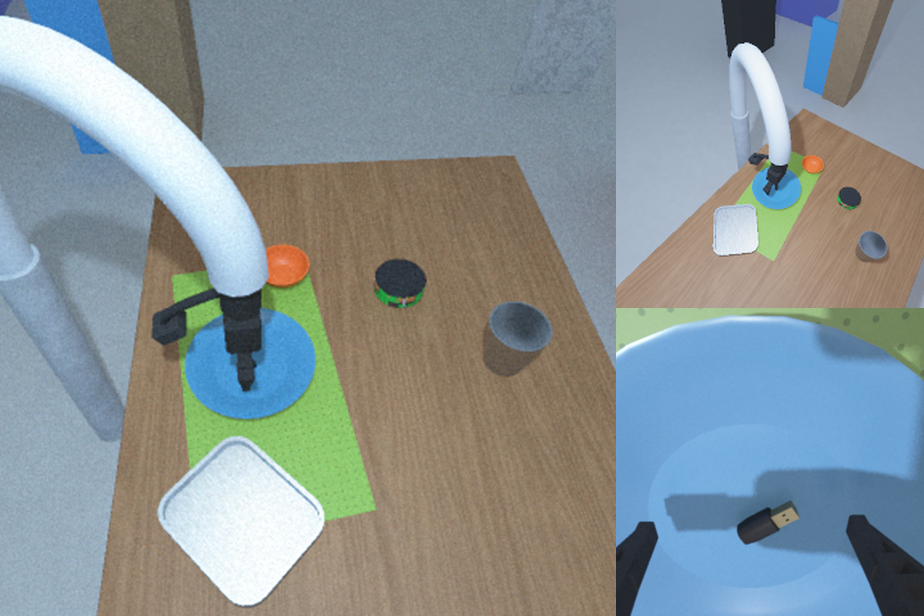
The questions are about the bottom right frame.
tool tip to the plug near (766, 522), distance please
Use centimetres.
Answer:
0.9 centimetres
